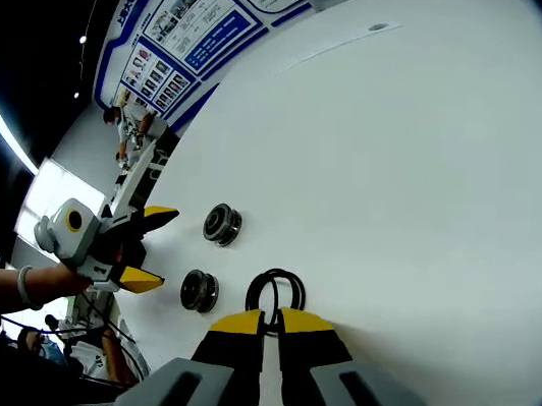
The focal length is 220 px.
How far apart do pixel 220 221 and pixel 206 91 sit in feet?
9.365

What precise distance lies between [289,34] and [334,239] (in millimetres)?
840

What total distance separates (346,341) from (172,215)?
22.6cm

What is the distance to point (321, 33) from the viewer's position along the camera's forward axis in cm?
41.4

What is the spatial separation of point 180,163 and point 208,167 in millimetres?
204

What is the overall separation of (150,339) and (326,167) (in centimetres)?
31.5

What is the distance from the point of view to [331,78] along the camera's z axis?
9.95 inches

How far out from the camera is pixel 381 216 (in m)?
0.125

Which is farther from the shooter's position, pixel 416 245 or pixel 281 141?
pixel 281 141

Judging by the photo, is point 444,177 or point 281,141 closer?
point 444,177

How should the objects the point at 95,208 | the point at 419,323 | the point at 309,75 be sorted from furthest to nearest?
the point at 95,208 > the point at 309,75 > the point at 419,323

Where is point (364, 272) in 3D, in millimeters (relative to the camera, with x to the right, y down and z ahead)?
(55, 41, 115)

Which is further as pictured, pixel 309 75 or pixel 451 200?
pixel 309 75

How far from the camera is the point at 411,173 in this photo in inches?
4.85

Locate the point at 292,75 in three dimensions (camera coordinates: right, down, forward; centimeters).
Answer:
(4.0, -23.4, 34.5)

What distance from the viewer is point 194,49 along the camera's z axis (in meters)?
1.918

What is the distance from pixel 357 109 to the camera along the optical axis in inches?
7.46

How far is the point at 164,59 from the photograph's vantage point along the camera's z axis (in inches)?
80.74

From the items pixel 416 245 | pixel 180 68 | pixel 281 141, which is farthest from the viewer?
pixel 180 68

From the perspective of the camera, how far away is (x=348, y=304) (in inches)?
4.34

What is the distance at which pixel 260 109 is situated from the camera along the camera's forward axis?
1.141ft

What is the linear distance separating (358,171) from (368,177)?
0.038 ft

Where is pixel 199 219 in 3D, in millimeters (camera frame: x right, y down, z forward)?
(-99, 22, 285)
